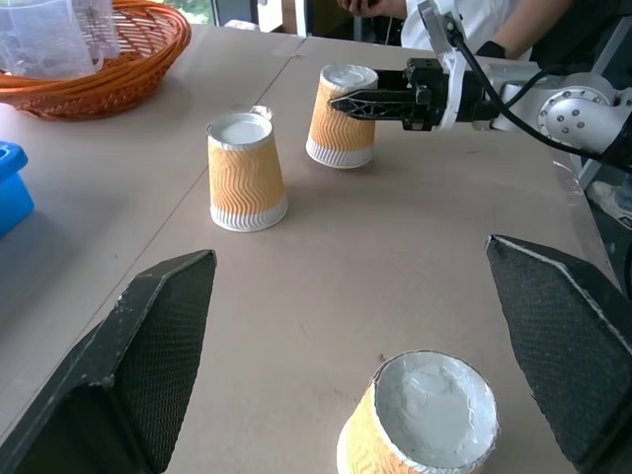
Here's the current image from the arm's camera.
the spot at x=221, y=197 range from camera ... 13.1 in
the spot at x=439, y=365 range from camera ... 7.2 in
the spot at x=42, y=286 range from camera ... 11.6 in
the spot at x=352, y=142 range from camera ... 15.6 in
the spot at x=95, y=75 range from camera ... 16.3 in
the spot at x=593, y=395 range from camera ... 2.5 in
